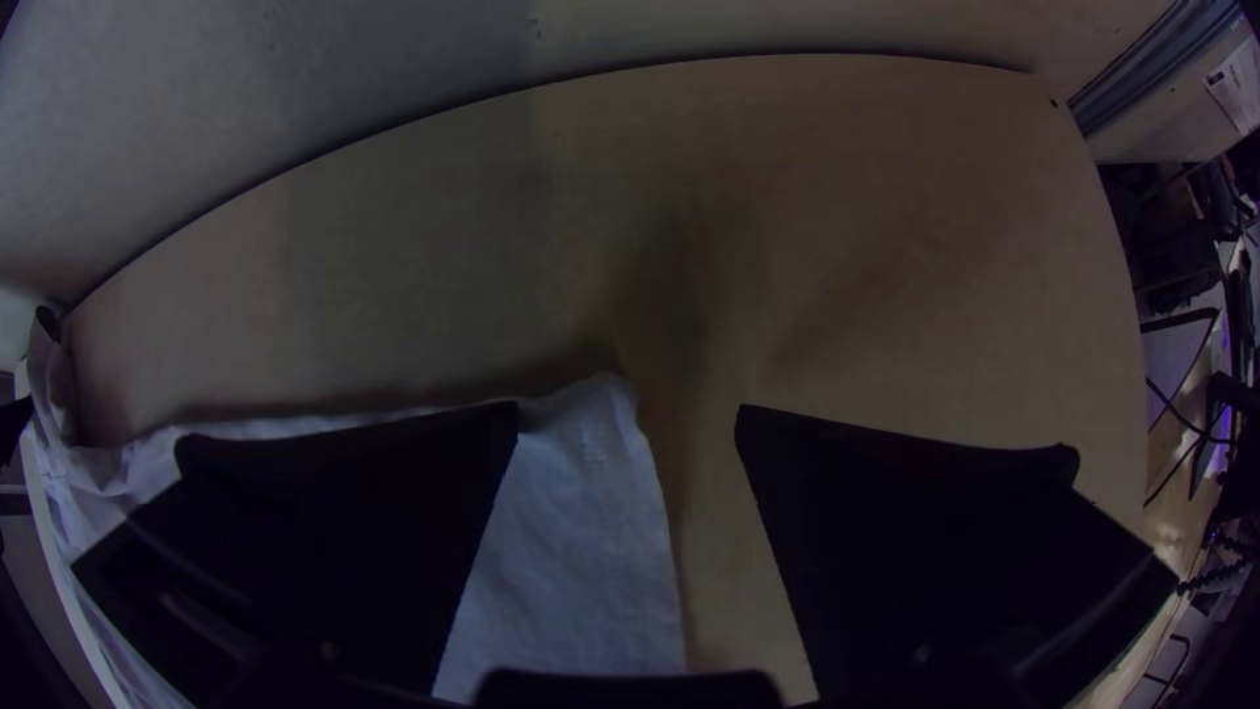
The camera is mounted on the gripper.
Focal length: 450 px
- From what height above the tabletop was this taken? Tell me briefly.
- The camera is at 130mm.
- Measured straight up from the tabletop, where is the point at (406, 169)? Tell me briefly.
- It's 0mm up.
